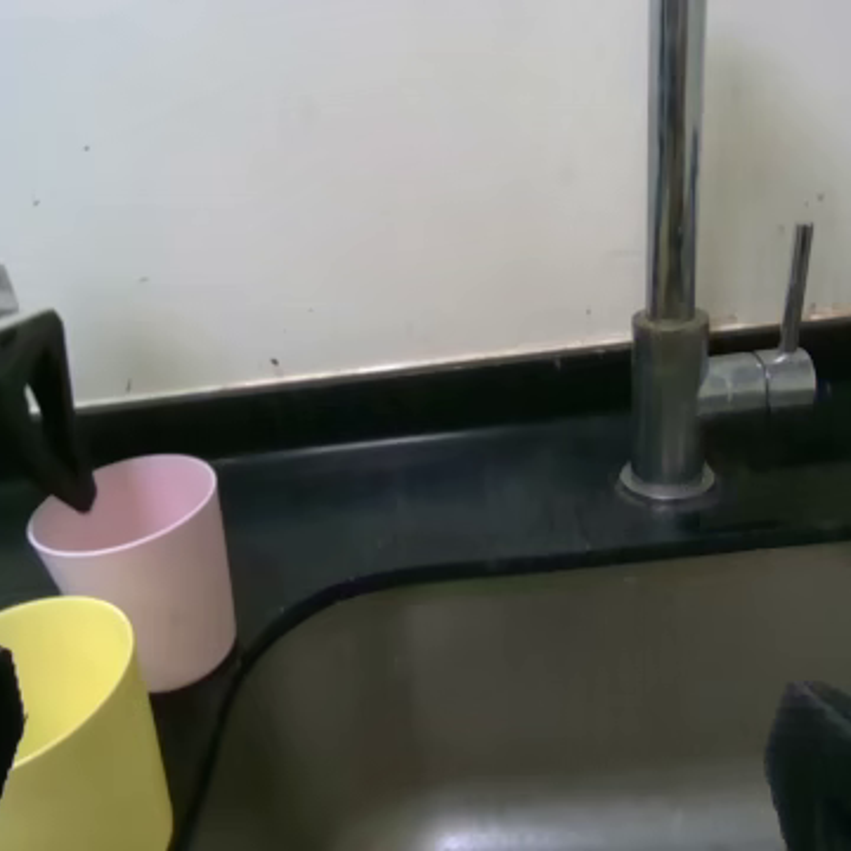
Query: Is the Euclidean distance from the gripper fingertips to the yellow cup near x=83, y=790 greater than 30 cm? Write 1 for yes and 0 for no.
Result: 0
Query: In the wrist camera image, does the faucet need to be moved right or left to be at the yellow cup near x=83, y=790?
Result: Left
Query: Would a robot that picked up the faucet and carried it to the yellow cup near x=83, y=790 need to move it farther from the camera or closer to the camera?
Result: Closer
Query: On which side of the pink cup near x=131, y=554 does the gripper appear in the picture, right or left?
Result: Right
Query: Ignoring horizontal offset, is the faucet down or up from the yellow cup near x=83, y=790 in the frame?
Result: Up
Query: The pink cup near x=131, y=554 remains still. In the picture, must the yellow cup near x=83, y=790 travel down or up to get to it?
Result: Up
